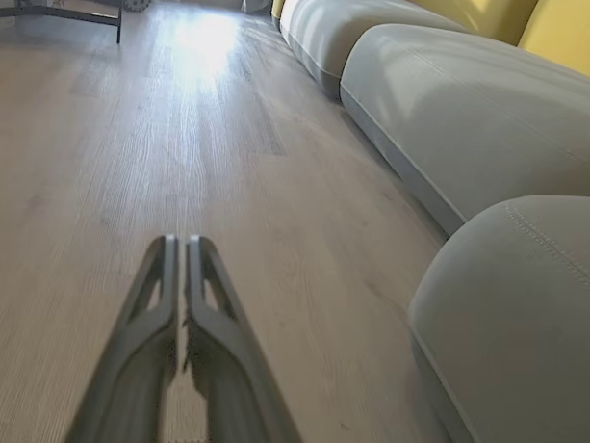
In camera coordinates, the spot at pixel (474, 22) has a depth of 202.2 cm.
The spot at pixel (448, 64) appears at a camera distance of 127.5 cm.
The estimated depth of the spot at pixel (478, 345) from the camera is 60.5 cm.
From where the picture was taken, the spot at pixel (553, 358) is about 51.6 cm away.
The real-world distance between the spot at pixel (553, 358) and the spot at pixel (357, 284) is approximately 48.1 cm.
